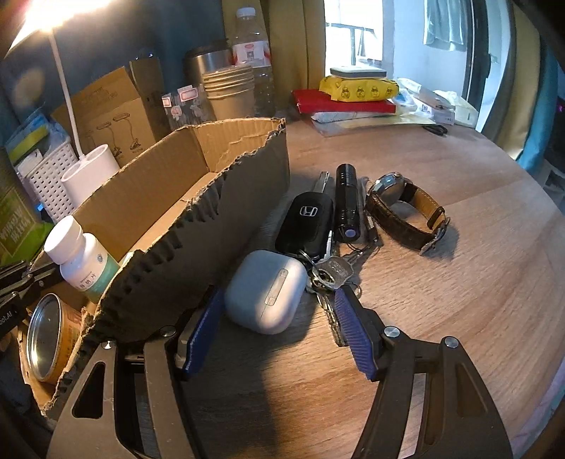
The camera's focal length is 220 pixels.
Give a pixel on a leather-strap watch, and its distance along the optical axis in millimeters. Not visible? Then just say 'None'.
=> (406, 208), 181 mm
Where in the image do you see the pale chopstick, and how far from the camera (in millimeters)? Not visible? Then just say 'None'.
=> None
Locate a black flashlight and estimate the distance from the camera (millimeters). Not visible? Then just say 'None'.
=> (348, 203), 171 mm
